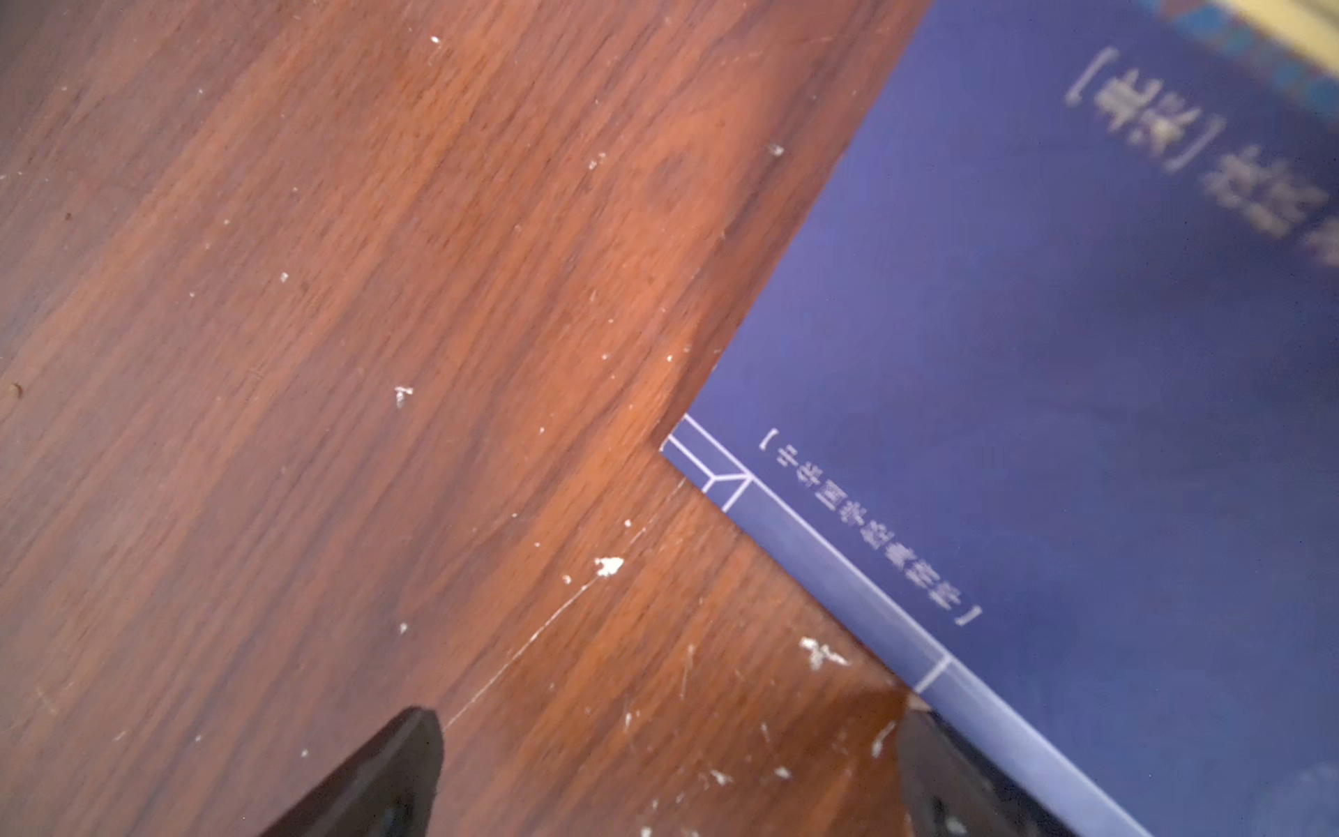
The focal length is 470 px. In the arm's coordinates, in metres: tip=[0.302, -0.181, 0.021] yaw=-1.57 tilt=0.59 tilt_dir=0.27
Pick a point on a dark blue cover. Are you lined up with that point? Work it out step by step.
Dark blue cover: pixel (1011, 423)
Where the gripper would land: (674, 692)
Offset right in the picture: about 0.063 m
Offset up in the picture: about 0.052 m
Picture right, in the arm's axes = (cos(yaw), sin(yaw)) = (cos(-1.57), sin(-1.57)) = (0.001, -1.000)
Picture up, in the arm's axes = (-sin(yaw), cos(yaw)) = (1.000, 0.001)
Move = offset right * picture right + offset up * picture up = 0.063 * (0.001, -1.000) + 0.052 * (1.000, 0.001) = (0.052, -0.063) m
Target = tip + move = (0.302, -0.181) + (0.052, -0.063) = (0.354, -0.244) m
Length of the move = sqrt(0.052^2 + (-0.063)^2) = 0.082 m
Lined up (within 0.02 m)? 0.082 >= 0.02, so no
